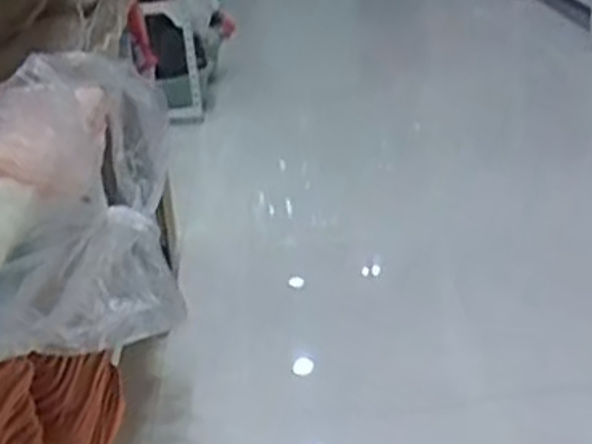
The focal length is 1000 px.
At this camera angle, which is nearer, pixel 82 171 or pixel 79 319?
pixel 79 319

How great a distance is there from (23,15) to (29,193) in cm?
46.3

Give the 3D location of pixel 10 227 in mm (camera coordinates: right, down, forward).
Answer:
(-188, 4, 650)

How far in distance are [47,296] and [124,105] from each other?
0.663ft

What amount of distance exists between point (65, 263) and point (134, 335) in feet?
0.23

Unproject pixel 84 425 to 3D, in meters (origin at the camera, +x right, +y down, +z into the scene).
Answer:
(-0.203, 0.195, 0.951)

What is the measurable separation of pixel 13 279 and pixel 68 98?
0.16 metres

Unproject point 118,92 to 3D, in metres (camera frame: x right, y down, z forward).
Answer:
(-0.142, -0.103, 0.792)

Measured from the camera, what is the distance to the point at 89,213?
0.71m

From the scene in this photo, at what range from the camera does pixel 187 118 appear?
8.319 feet

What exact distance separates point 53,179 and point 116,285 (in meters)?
0.09

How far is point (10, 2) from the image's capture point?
1074mm

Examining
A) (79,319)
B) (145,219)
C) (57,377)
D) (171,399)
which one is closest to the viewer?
(79,319)

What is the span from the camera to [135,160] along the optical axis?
785mm

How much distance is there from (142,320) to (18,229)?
0.10 metres

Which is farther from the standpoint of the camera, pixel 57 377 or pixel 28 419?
pixel 57 377

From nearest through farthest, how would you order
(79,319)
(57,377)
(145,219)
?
(79,319)
(145,219)
(57,377)

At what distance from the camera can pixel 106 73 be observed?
0.78 m

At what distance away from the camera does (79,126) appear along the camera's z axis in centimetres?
73.0

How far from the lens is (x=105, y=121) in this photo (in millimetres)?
785

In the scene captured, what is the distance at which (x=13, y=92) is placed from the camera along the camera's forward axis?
0.70 m

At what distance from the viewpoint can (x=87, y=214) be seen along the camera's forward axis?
71.2 centimetres

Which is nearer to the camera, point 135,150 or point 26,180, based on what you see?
point 26,180
